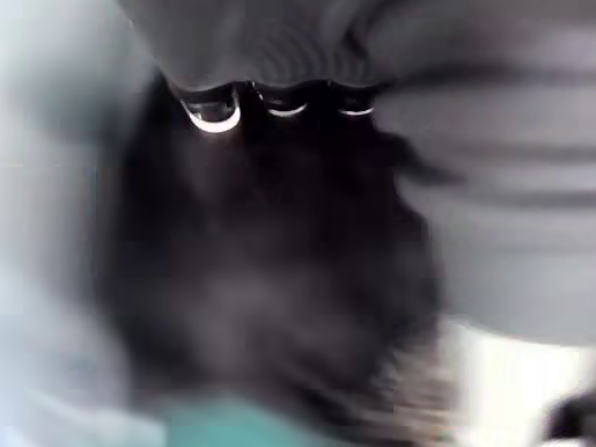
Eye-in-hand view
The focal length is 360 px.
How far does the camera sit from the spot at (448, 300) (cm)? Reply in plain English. The spot at (448, 300) appears at a camera distance of 7.8 centimeters.
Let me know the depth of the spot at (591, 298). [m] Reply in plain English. The camera is separated from the spot at (591, 298) by 0.058 meters.
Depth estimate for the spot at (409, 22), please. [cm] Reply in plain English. Measured from the camera, the spot at (409, 22) is 6.4 centimeters away.
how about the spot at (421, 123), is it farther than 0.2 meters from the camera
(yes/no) no
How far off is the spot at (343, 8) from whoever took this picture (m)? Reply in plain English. The z-distance from the camera to the spot at (343, 8) is 0.072 meters.
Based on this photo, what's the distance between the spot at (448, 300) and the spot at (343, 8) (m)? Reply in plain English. The 3D distance between the spot at (448, 300) and the spot at (343, 8) comes to 0.064 meters.
